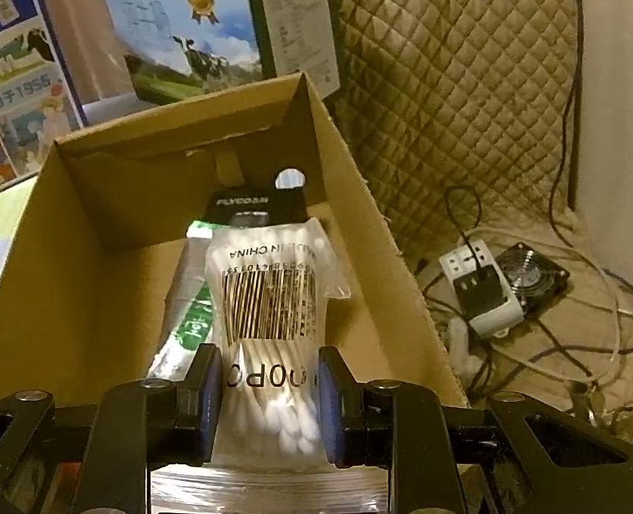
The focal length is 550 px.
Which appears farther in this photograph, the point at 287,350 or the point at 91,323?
the point at 91,323

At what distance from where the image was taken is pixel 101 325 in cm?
42.6

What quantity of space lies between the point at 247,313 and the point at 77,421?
2.46 inches

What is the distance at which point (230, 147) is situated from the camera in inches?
17.83

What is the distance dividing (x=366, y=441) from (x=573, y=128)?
2.955ft

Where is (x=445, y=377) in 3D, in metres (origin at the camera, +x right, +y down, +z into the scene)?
(0.051, 0.047, 0.214)

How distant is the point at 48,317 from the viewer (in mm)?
340

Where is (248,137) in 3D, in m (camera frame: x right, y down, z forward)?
(-0.055, -0.097, 0.452)

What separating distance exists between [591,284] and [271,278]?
0.800 metres

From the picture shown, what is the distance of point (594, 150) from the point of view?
832 millimetres

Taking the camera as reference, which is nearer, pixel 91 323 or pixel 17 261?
pixel 17 261

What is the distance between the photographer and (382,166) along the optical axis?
806 mm

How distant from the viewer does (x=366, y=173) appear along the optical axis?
0.803m

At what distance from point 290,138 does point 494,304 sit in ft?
1.394

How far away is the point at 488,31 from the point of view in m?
0.737

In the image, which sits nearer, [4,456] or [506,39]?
[4,456]

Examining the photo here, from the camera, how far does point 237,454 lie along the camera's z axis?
0.408 feet
